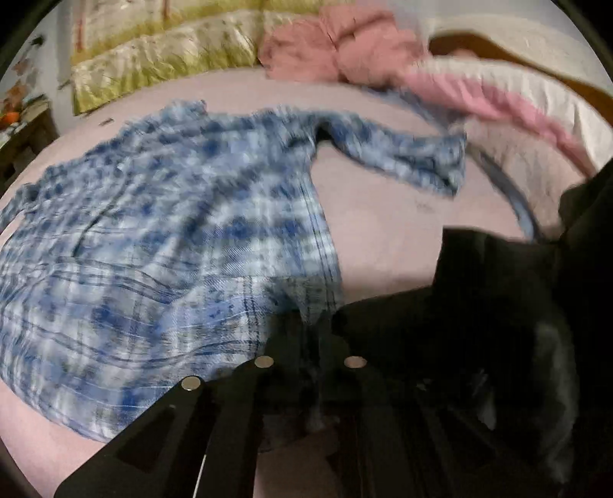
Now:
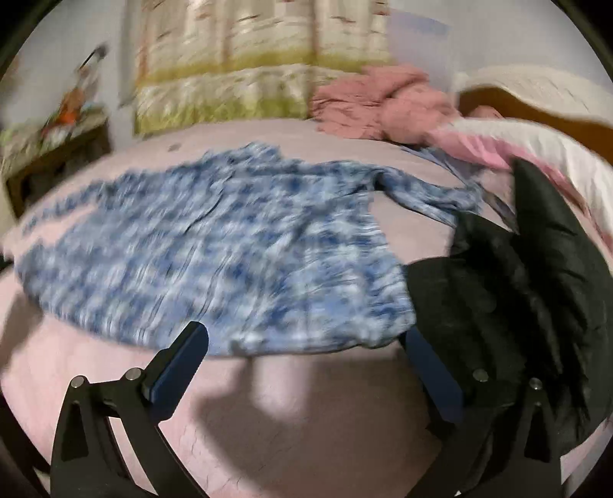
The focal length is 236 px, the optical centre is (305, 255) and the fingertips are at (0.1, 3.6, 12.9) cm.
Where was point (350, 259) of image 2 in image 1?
[266, 265]
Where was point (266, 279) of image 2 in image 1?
[142, 315]
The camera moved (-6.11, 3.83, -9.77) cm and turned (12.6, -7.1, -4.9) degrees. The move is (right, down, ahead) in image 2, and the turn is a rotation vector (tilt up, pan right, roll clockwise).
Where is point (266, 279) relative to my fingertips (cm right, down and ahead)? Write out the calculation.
Match in image 1: (142, 315)
Lens distortion: too large to triangulate
Estimated depth ~ 22.3 cm
Right of the camera = (x - centre x) * depth / focal length = (266 - 305) * 22.3 / 236 = -3.7 cm
Down from the camera = (y - centre y) * depth / focal length = (279 - 255) * 22.3 / 236 = 2.3 cm
Offset = (right, down, depth) - fingertips = (-3.7, 2.3, 22.3) - (0.1, 3.6, 12.9) = (-3.8, -1.3, 9.4) cm
Between the fingers? no
